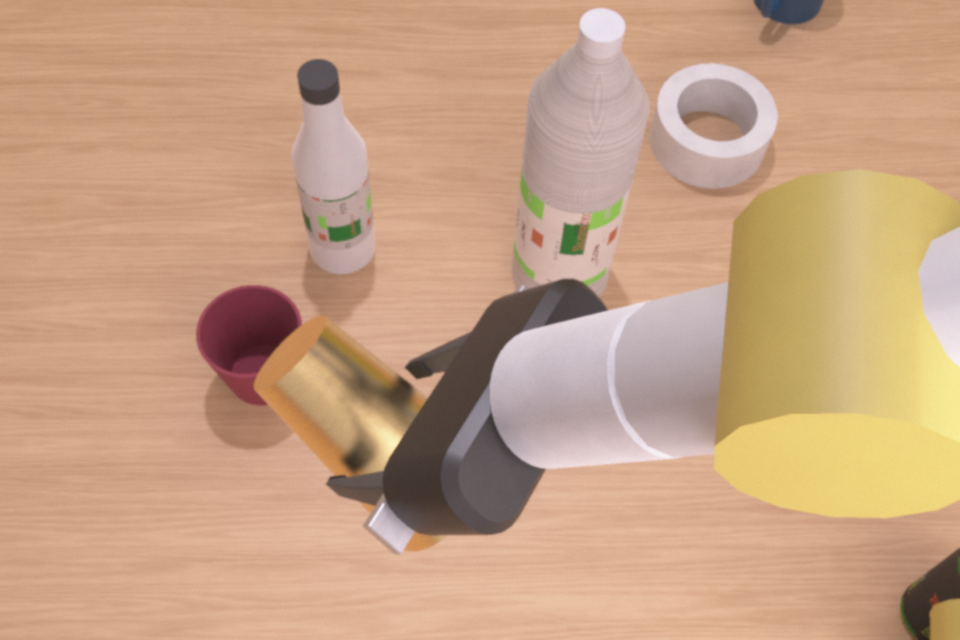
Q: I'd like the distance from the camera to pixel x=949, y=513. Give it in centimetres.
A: 91.0
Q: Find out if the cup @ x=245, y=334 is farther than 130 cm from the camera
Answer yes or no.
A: no
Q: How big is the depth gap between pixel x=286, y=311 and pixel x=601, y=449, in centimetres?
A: 52.3
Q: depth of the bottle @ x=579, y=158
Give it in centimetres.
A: 79.7
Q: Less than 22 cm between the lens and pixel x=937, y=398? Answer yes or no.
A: no
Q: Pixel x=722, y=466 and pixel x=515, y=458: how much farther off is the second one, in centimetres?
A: 10.6
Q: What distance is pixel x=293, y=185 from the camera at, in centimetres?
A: 105.0
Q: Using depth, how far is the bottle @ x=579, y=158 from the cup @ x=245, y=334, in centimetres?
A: 33.3
